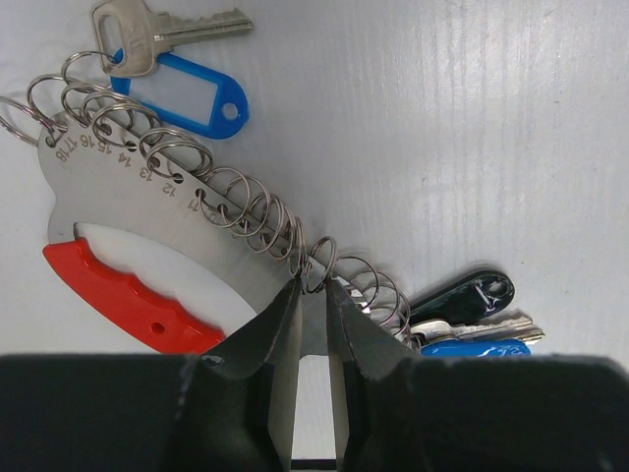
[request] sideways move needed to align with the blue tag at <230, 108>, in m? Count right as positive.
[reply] -0.028
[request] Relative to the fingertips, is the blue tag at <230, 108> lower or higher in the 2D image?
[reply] higher
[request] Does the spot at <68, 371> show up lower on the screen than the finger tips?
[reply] yes
